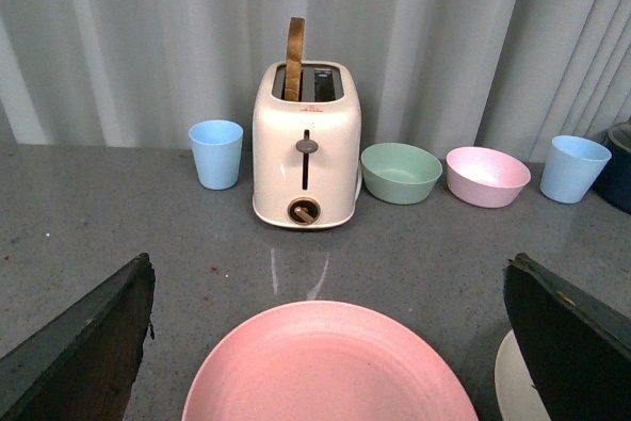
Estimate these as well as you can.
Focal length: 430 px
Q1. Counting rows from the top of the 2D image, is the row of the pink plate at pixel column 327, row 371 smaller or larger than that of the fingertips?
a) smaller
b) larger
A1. b)

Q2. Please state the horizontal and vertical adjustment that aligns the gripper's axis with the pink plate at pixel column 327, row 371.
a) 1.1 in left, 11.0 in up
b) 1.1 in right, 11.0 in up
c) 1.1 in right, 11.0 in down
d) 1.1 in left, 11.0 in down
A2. c)

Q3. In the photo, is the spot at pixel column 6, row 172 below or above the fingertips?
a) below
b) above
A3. b)

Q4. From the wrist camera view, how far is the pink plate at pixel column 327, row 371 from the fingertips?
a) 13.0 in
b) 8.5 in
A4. a)

